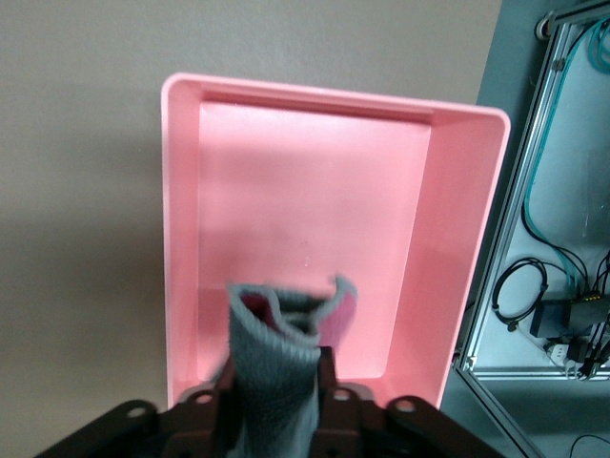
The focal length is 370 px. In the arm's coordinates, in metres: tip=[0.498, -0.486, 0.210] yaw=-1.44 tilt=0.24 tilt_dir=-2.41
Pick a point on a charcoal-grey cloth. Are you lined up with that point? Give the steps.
Charcoal-grey cloth: at (273, 363)
Spot straight below the gripper: (283, 364)
Gap right in the image ≈ -0.005 m
Gap up in the image ≈ 0.024 m
Image right, in the arm's axes = (cos(yaw), sin(yaw)) = (cos(-1.44), sin(-1.44)) = (0.130, -0.991)
Image up, in the arm's axes = (-sin(yaw), cos(yaw)) = (0.991, 0.130)
Move = gap right · image right + gap up · image up = -0.005 · (0.130, -0.991) + 0.024 · (0.991, 0.130) = (0.023, 0.008) m
Goal = tip + move = (0.498, -0.486) + (0.023, 0.008) = (0.521, -0.478) m
Distance to move = √(0.023² + 0.008²) = 0.024 m
Lined up (within 0.02 m)? 0.024 ≥ 0.02, so no
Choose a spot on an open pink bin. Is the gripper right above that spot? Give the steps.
Open pink bin: at (418, 239)
Spot straight below the gripper: (283, 364)
Gap right in the image ≈ 0.158 m
Gap up in the image ≈ -0.019 m (measured in the arm's xy plane; from this camera angle, the point appears above the landing spot)
Image right, in the arm's axes = (cos(yaw), sin(yaw)) = (cos(-1.44), sin(-1.44)) = (0.130, -0.991)
Image up, in the arm's axes = (-sin(yaw), cos(yaw)) = (0.991, 0.130)
Move = gap right · image right + gap up · image up = 0.158 · (0.130, -0.991) + (-0.019) · (0.991, 0.130) = (0.002, -0.159) m
Goal = tip + move = (0.498, -0.486) + (0.002, -0.159) = (0.500, -0.645) m
Distance to move = √(0.002² + (-0.159)²) = 0.159 m
Lined up (within 0.02 m)? 0.159 ≥ 0.02, so no
